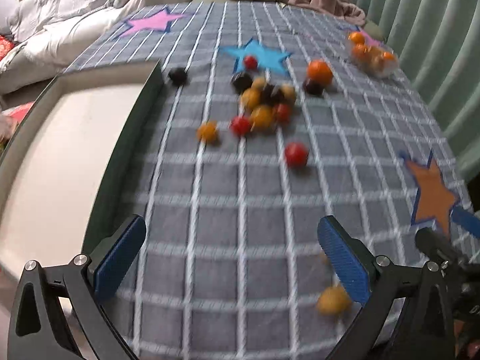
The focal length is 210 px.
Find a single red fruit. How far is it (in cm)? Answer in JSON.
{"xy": [296, 154], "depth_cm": 17.7}
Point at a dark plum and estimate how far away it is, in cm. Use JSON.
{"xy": [313, 86], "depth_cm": 23.7}
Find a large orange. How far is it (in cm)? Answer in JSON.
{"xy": [319, 71], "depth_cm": 24.4}
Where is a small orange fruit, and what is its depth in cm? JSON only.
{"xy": [333, 299], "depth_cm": 10.5}
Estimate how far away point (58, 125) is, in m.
0.21
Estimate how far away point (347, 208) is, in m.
0.16
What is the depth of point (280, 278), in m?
0.13
